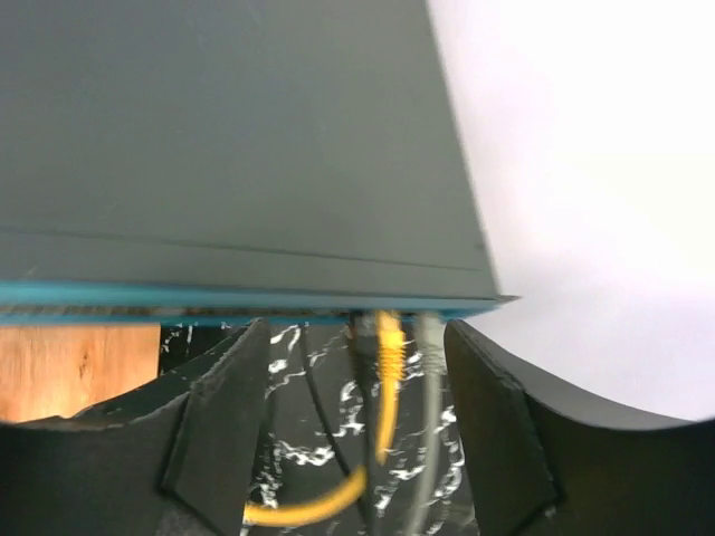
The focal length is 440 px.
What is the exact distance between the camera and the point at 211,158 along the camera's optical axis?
6.46 inches

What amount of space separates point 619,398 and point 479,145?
0.932 feet

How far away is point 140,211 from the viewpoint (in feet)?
0.467

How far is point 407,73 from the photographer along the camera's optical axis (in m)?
0.258

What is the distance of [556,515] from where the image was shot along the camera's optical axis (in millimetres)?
68

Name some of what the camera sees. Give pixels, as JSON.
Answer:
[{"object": "orange cable", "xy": [385, 403]}, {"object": "grey strand", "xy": [434, 390]}]

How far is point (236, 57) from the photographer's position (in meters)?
0.187

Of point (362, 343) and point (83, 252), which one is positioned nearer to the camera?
point (83, 252)

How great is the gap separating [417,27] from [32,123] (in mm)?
233

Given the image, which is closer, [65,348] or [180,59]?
[180,59]

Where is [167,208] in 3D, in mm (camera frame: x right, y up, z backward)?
(-66, 22, -148)

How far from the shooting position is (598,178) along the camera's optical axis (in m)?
0.344

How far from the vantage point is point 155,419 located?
0.069 m

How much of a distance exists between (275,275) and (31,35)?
4.35 inches

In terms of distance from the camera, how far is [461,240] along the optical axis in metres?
0.238

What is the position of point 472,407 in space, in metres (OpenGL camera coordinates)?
(0.029, -0.035, -0.114)

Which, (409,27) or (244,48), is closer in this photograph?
(244,48)

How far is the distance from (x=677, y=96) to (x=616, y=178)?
6.7 centimetres
